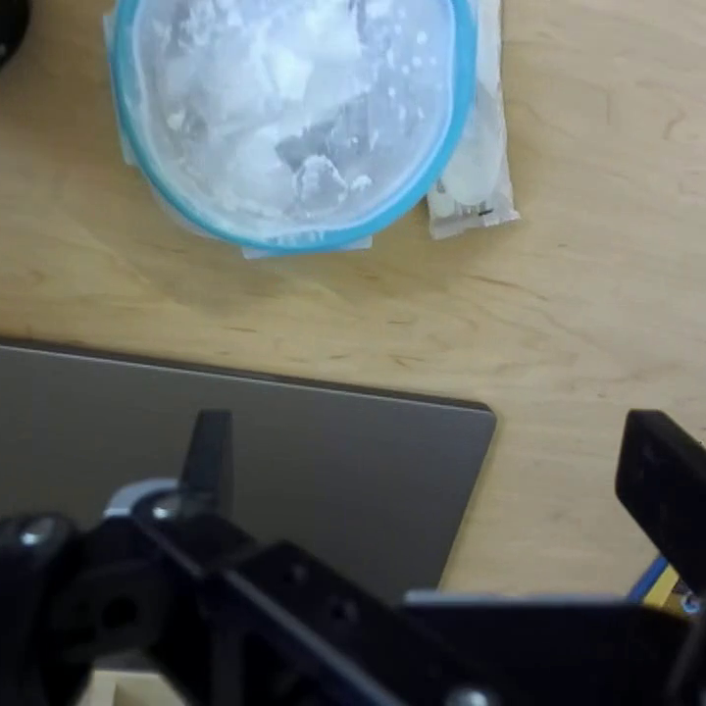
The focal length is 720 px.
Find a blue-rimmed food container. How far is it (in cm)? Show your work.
Pixel: (294, 118)
Endpoints: (120, 128), (463, 128)
Apparent span = 463 - 120 = 343 px
Physical span ≈ 15.2 cm
Depth = focal length × physical span / apparent span = 720 × 15.2 / 343 = 31.9 cm
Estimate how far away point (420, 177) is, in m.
0.33
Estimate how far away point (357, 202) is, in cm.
34.0
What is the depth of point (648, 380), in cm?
49.8
